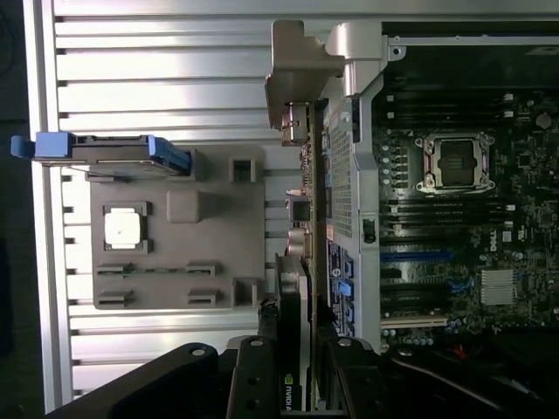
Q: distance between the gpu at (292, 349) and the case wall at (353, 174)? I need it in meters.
about 0.191 meters
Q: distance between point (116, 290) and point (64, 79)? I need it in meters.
about 0.276 meters
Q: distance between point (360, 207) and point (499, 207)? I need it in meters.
about 0.264 meters
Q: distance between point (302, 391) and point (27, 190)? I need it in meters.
about 1.453 meters
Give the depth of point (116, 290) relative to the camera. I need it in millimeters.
about 435 millimeters
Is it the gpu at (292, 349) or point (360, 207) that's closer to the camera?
the gpu at (292, 349)
